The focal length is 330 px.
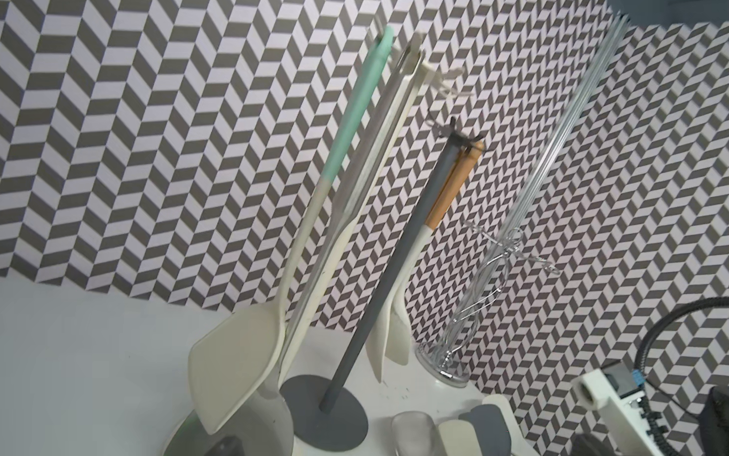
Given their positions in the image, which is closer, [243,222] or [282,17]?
[282,17]

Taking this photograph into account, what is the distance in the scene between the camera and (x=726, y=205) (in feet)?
1.93

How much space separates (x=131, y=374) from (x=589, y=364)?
2.726ft

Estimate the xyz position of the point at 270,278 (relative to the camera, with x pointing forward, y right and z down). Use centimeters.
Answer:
(62.9, -17.0, 9.1)

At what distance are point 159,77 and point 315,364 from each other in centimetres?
44.7

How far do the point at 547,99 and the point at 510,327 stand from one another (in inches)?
21.93

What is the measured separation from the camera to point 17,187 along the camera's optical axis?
0.43m

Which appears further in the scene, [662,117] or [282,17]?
[662,117]

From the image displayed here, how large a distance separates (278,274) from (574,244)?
69.1cm

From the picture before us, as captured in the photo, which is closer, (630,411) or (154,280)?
(630,411)

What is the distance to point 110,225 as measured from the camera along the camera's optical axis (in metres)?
0.48

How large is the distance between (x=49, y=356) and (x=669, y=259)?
0.99 metres

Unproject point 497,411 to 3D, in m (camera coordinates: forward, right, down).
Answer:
(0.603, 0.256, 0.331)

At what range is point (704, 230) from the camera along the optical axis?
0.60 metres

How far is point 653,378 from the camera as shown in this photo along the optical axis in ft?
1.96

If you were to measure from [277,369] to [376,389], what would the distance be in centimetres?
33.5

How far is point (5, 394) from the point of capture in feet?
1.05

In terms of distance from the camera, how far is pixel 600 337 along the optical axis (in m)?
0.68

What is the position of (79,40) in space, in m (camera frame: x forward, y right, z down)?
(0.416, -0.314, -0.192)

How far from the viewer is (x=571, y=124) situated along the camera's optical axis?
0.86 meters

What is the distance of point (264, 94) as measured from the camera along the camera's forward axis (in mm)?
520

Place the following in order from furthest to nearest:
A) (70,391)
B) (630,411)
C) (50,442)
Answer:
(70,391)
(50,442)
(630,411)

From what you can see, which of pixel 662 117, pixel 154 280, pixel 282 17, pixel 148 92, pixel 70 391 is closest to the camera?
pixel 70 391
